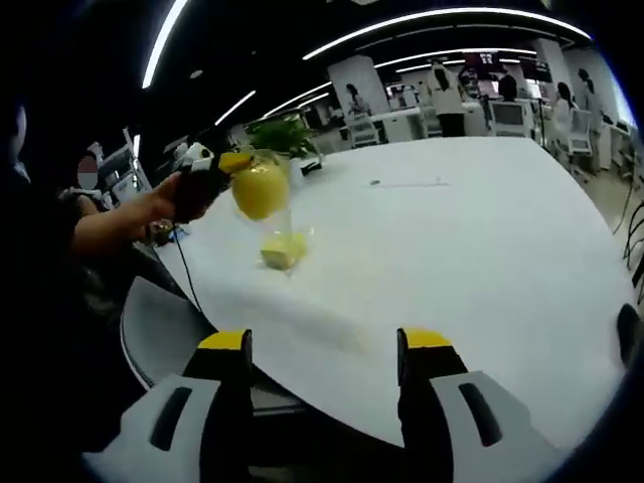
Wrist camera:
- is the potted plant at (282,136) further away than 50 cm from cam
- Yes
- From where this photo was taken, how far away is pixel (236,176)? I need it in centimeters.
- The distance between the lens and pixel (236,176) is 27 cm.
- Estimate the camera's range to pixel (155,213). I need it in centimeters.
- The estimated depth of pixel (155,213) from the camera is 28 cm.
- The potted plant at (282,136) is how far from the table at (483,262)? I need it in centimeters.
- The table at (483,262) and the potted plant at (282,136) sit about 83 cm from each other.
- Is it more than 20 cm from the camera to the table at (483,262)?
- Yes
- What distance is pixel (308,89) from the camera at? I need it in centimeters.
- Pixel (308,89) appears at a camera distance of 451 cm.
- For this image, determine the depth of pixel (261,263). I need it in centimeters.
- The scene depth at pixel (261,263) is 50 cm.
